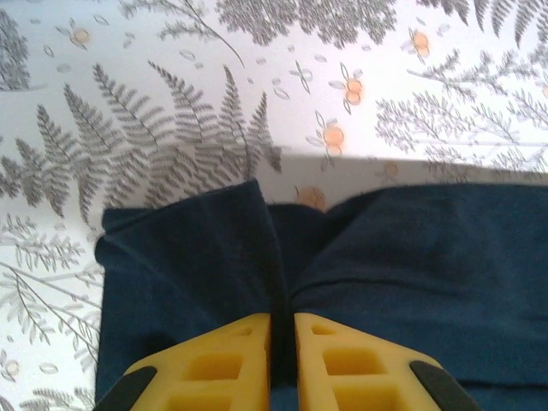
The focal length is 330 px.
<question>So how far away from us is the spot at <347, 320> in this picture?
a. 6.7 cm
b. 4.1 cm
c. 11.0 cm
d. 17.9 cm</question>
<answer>d.</answer>
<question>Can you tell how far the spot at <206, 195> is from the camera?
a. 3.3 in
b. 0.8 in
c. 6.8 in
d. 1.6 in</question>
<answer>c.</answer>
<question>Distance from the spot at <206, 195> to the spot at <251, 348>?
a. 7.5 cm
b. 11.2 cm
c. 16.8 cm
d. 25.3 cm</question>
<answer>b.</answer>
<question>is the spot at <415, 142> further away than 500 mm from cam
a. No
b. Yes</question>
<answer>a.</answer>
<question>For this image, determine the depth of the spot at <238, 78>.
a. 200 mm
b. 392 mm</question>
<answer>a.</answer>
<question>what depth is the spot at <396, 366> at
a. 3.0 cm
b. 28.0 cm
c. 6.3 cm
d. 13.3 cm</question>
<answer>c.</answer>
